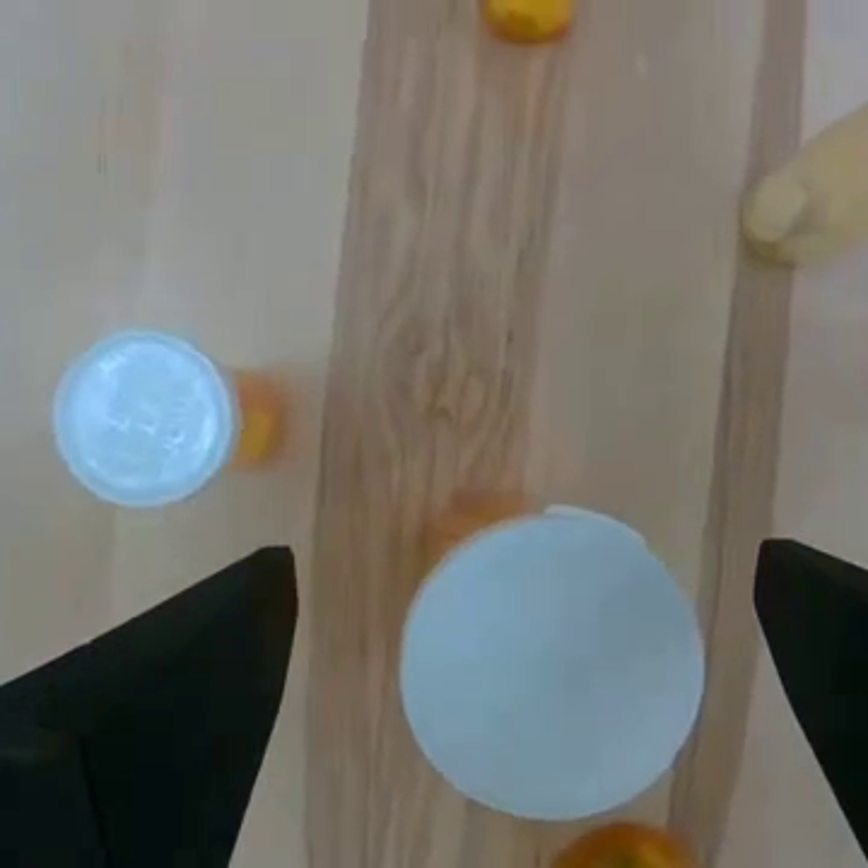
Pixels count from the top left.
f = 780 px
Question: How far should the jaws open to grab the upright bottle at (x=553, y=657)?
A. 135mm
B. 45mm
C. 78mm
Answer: B. 45mm

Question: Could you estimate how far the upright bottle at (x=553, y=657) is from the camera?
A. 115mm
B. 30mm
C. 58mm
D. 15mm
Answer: A. 115mm

